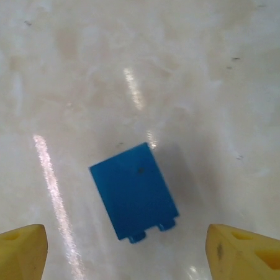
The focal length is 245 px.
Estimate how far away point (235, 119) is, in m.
0.144
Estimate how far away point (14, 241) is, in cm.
7.5
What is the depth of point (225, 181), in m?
0.141
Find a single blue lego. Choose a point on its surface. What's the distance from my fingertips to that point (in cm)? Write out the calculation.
Where the fingertips would meet: pixel (127, 237), depth ~ 9.3 cm
Single blue lego: pixel (133, 192), depth ~ 11.7 cm
Forward = object depth - fingertip depth = 11.7 - 9.3 = 2.4 cm
Right of the fingertips ~ 0.3 cm
Down from the fingertips ~ -1.3 cm
Straight-line distance = sqrt(forward**2 + right**2 + down**2) = sqrt(2.4**2 + 0.3**2 + (-1.3)**2) = 2.7 cm
